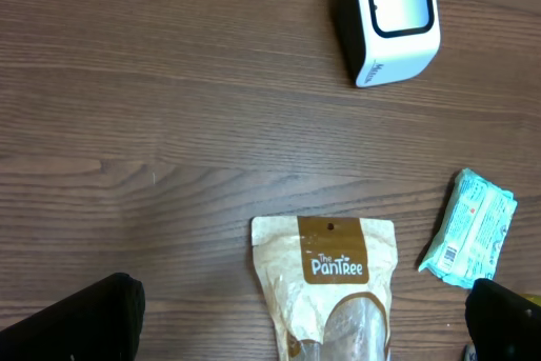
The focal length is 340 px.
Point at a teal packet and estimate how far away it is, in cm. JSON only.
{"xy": [473, 227], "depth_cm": 36.5}
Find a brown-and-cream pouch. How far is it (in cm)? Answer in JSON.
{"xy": [326, 272], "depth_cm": 31.0}
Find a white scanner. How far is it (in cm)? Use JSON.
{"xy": [387, 26], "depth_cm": 33.3}
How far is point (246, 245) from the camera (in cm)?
33.2
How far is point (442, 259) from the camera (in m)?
0.356
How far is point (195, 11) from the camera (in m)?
0.363
